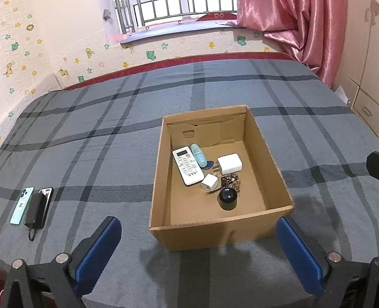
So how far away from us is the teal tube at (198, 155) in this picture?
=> 47.0 cm
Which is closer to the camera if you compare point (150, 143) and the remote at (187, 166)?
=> the remote at (187, 166)
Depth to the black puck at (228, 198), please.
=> 35.3 cm
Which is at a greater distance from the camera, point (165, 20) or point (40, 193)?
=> point (165, 20)
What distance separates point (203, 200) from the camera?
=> 40.2 cm
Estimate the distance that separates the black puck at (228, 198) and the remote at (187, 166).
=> 13.8 cm
